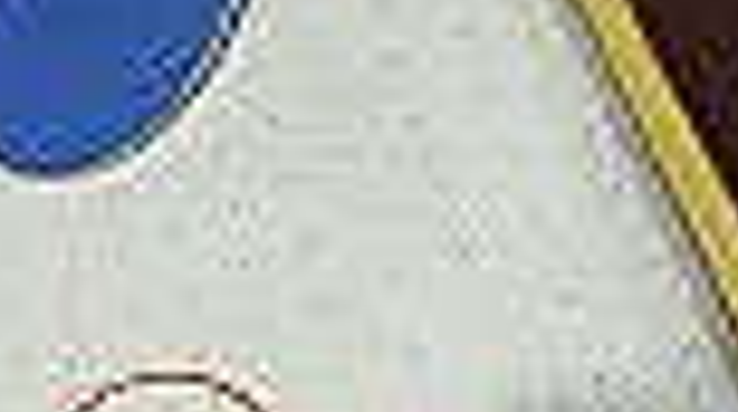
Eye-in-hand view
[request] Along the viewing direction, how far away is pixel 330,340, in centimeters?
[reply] 28.8 centimeters.
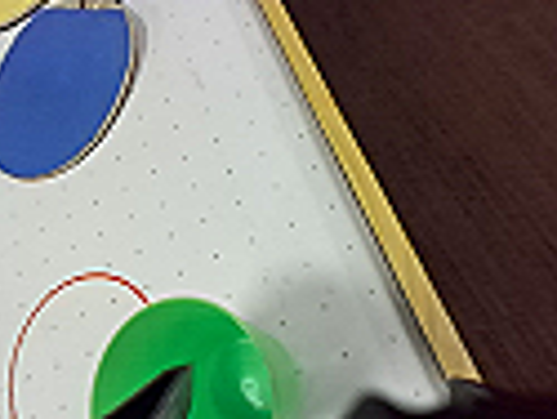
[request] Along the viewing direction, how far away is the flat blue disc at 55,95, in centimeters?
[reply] 32.4 centimeters.
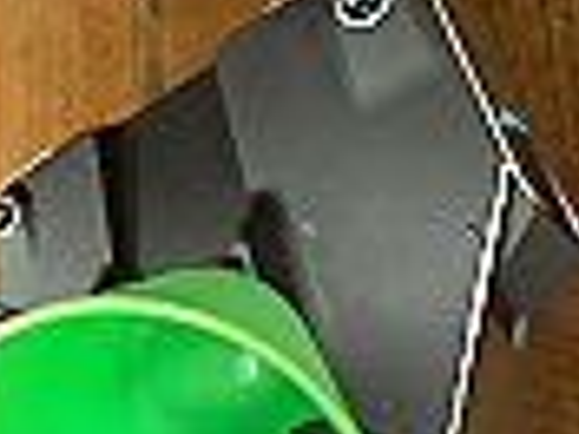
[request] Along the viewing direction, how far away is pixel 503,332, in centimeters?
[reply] 50.3 centimeters.
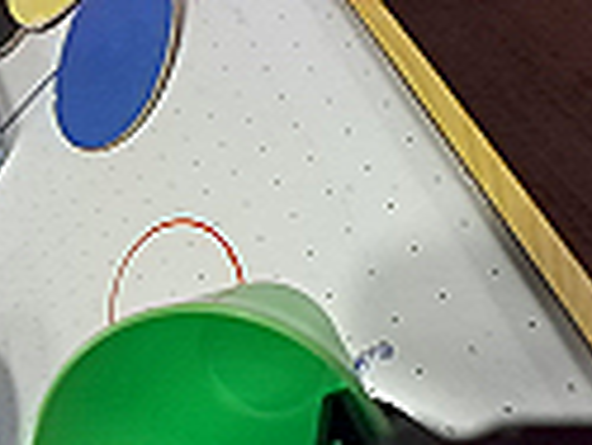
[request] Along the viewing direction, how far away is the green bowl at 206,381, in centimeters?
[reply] 18.5 centimeters.
